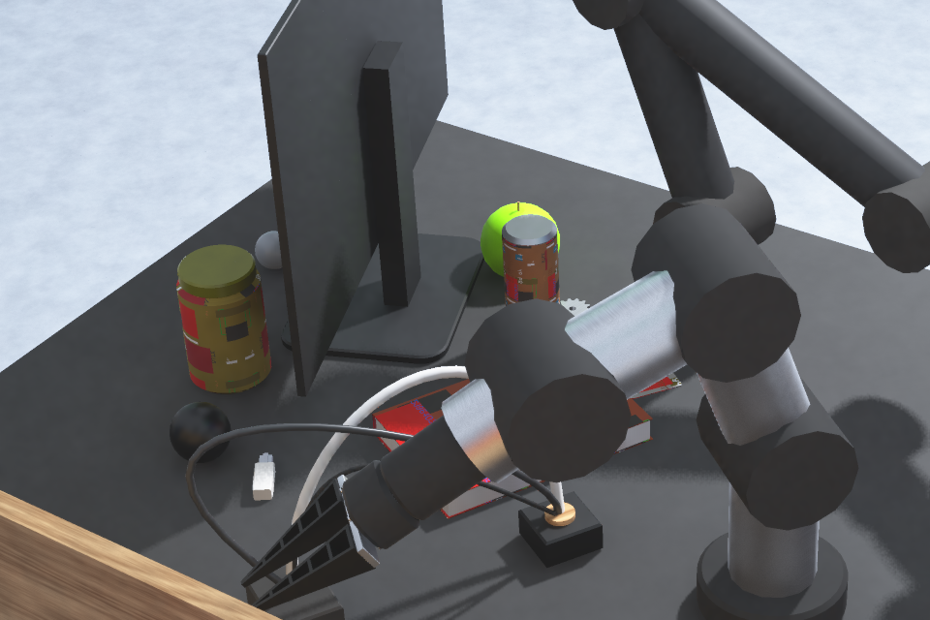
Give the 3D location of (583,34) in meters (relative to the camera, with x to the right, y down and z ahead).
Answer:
(0.249, -0.578, 4.753)

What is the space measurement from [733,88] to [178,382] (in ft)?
1.992

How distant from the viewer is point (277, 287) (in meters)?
2.339

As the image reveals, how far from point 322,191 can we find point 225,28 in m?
2.896

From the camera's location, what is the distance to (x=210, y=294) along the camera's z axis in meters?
2.120

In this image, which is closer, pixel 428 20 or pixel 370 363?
pixel 370 363

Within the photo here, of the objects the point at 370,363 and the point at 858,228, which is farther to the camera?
the point at 858,228

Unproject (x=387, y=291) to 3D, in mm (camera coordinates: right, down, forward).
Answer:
(-78, -19, 2273)

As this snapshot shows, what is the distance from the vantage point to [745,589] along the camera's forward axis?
186.3 centimetres

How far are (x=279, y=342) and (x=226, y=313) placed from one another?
0.447 ft

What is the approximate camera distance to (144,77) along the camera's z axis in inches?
184.97

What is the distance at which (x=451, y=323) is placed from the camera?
88.60 inches

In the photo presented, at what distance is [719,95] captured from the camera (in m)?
4.507

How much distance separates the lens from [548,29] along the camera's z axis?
478.0 cm

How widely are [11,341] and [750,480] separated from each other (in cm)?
239.7

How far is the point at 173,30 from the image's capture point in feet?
15.976

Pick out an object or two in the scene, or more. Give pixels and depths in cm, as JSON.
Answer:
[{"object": "plug", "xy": [263, 478], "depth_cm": 205.7}, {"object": "monitor", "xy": [359, 182], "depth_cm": 216.1}]

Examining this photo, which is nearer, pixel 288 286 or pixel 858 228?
pixel 288 286
